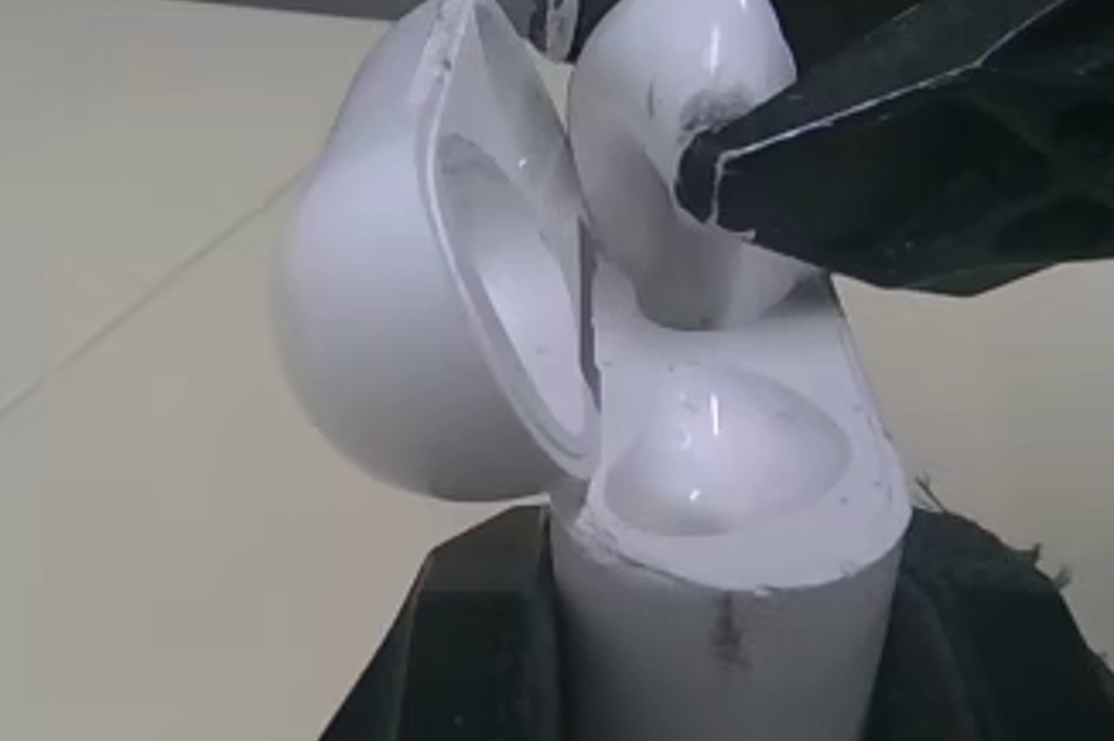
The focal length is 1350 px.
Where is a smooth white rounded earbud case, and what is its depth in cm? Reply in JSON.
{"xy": [480, 360], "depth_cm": 7.2}
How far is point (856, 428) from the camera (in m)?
0.081
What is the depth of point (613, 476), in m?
0.076
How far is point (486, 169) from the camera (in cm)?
8.1
